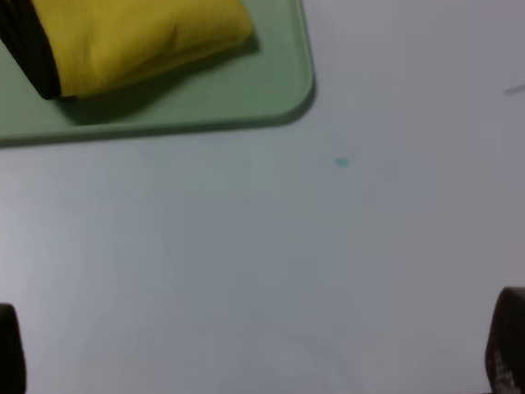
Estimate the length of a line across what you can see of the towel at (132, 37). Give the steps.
True size ~ 15.6 cm
Edges: (0, 37), (248, 37)
Size in the image = 248 - 0 = 248 px
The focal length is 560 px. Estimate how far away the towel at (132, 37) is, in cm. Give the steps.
Distance from the camera = focal length * true size / size in the image = 560 * 15.6 / 248 = 35.2 cm
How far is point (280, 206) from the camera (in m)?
0.378
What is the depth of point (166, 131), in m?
0.378
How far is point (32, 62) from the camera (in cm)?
33.5
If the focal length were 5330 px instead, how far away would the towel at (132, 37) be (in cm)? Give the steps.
Distance from the camera = focal length * true size / size in the image = 5330 * 15.6 / 248 = 335.3 cm
